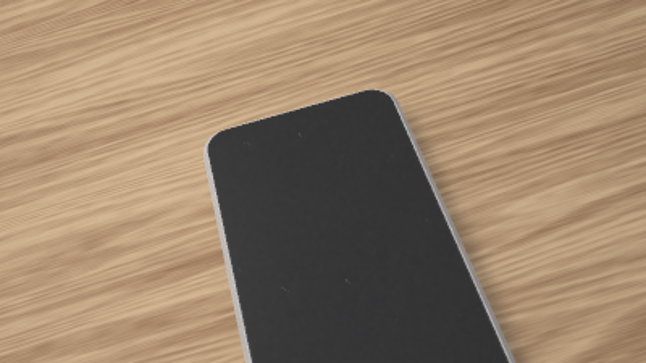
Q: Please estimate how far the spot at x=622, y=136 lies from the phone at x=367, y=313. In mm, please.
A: 105
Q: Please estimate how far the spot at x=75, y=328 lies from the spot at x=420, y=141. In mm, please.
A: 130
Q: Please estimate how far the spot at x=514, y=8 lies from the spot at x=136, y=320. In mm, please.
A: 180
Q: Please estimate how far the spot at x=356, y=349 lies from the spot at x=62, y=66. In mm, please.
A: 177
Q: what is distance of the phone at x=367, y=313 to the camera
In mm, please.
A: 196
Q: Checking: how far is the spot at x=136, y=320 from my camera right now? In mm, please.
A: 210
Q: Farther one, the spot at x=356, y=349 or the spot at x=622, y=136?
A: spot at x=622, y=136
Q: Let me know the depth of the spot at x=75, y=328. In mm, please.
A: 211
